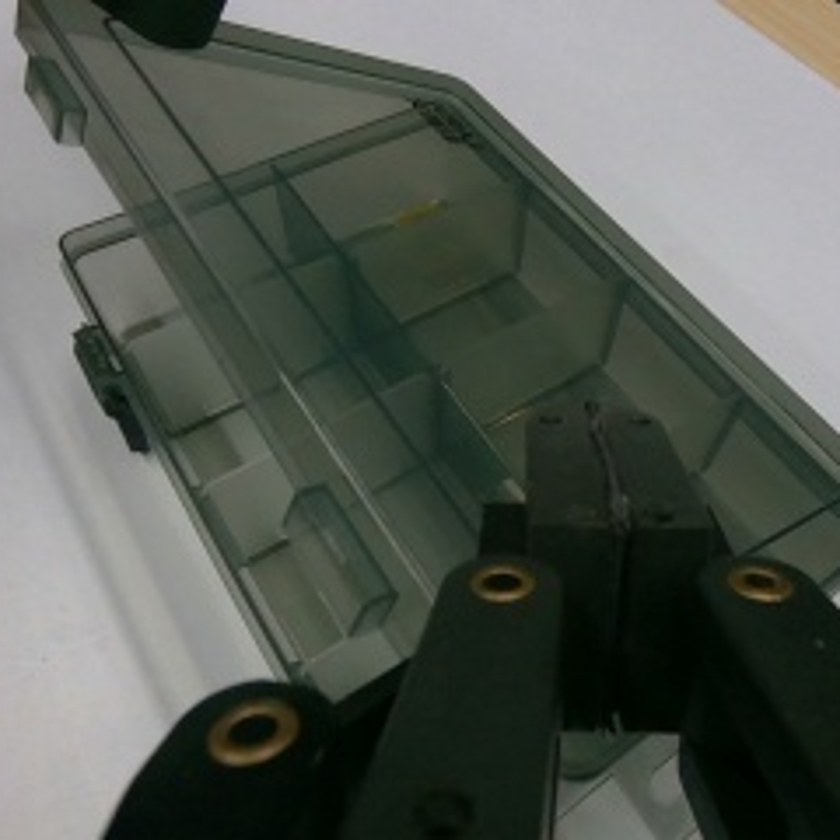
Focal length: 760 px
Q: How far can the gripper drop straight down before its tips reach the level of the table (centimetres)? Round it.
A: The tool tip's height over the table is 10 cm.
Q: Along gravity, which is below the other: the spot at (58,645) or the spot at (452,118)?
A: The one that's lower is the spot at (58,645).
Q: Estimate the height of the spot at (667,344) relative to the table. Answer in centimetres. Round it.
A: The spot at (667,344) is 3 cm above the table.
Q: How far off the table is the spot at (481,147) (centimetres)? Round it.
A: Relative to the table, the height of the spot at (481,147) is 4 cm.
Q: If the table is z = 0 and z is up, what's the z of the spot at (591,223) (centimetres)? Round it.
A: The spot at (591,223) is 4 cm above the table.
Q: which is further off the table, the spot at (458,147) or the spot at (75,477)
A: The one that's higher is the spot at (458,147).
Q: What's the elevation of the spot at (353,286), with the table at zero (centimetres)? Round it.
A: Measured up from the table, the spot at (353,286) is at 4 cm.
